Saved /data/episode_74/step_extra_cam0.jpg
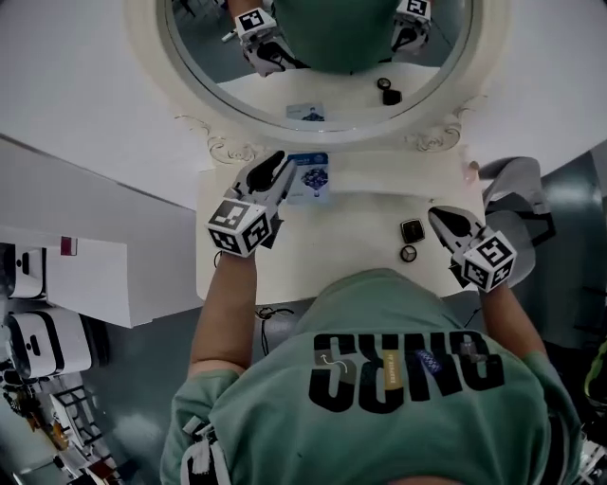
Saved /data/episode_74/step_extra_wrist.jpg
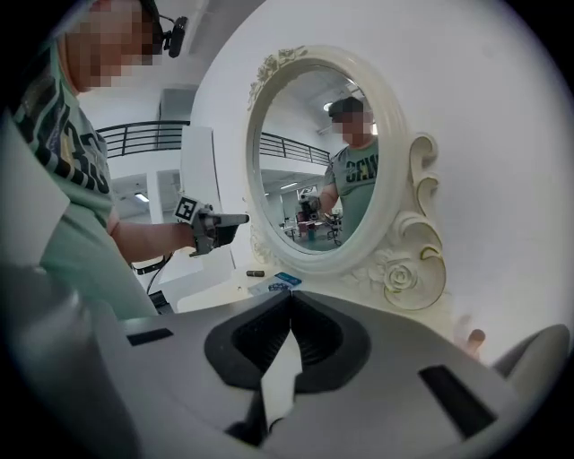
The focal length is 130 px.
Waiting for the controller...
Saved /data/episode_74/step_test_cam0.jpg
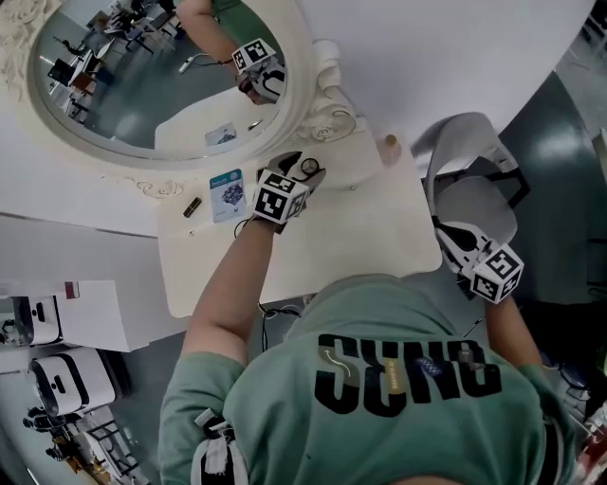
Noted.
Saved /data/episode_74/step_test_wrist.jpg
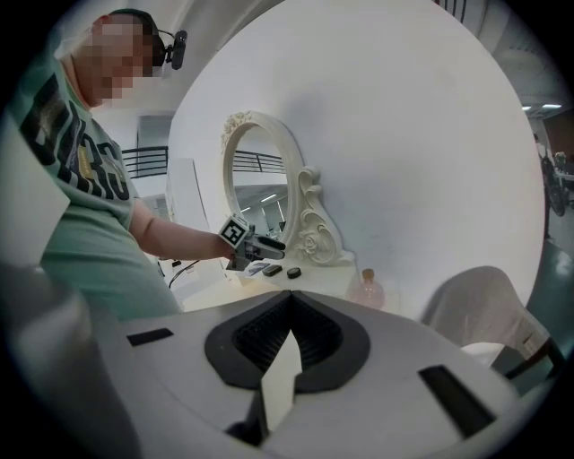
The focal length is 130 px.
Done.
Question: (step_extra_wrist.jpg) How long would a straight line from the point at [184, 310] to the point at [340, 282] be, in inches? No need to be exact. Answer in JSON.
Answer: {"answer_in": 25}

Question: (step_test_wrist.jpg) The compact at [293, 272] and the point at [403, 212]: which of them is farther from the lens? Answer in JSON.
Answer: {"answer": "compact at [293, 272]"}

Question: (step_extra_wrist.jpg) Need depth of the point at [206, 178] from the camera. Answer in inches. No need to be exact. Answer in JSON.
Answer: {"answer_in": 39}

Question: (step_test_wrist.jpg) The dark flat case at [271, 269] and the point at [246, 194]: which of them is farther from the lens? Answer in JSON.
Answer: {"answer": "point at [246, 194]"}

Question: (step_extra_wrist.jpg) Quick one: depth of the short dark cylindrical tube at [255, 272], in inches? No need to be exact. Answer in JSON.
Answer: {"answer_in": 20}

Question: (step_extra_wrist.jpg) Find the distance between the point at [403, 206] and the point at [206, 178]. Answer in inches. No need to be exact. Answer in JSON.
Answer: {"answer_in": 48}

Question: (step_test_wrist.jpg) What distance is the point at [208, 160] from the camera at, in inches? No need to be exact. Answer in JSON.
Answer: {"answer_in": 36}

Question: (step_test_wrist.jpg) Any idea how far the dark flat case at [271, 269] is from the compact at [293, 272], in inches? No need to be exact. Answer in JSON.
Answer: {"answer_in": 5}

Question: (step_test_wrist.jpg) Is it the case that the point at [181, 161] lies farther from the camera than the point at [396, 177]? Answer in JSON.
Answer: {"answer": true}

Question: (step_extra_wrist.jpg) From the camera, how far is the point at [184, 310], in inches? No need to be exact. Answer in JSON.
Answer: {"answer_in": 17}

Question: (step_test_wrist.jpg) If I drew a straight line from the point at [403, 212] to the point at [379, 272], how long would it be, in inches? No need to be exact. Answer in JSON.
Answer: {"answer_in": 8}

